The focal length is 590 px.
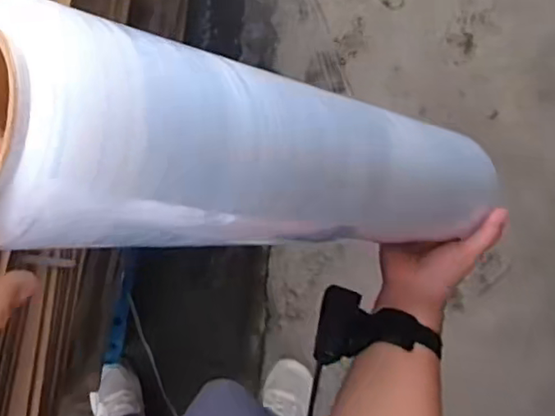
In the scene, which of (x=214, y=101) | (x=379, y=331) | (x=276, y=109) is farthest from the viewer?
(x=379, y=331)

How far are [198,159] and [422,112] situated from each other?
1164mm

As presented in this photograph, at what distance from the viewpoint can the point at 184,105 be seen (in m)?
0.272

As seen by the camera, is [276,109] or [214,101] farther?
[276,109]

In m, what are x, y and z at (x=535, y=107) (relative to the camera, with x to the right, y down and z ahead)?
(0.545, -0.225, 1.367)

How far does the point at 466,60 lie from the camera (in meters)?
1.347

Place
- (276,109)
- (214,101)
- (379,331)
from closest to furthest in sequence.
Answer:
(214,101) → (276,109) → (379,331)

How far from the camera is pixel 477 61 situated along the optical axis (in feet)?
4.464

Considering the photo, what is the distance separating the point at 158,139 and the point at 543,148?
1.271 metres

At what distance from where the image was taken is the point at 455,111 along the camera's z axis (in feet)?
4.422

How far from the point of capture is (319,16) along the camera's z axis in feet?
4.316

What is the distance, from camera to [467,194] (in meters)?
0.584

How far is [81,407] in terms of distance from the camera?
48.02 inches

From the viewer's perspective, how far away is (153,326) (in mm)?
1242

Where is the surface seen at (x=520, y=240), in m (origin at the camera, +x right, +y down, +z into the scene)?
(0.510, 0.063, 1.393)

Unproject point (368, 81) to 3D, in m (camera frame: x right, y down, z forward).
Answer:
(0.193, -0.282, 1.323)

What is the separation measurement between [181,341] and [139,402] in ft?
0.473

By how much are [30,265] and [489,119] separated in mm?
1113

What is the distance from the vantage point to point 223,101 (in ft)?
0.970

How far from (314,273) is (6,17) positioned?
107.4cm

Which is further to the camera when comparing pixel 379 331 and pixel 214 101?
pixel 379 331

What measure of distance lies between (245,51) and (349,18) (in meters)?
0.239
